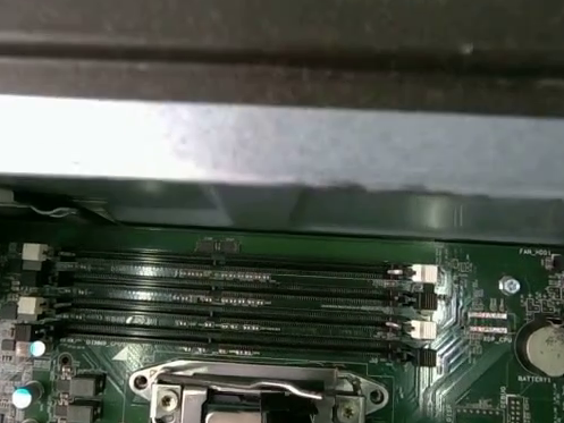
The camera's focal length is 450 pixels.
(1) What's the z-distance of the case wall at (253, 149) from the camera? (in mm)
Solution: About 37 mm
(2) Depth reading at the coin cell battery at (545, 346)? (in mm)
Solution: About 178 mm
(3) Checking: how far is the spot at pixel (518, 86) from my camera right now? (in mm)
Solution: About 38 mm
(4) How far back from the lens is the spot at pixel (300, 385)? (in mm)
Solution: About 174 mm
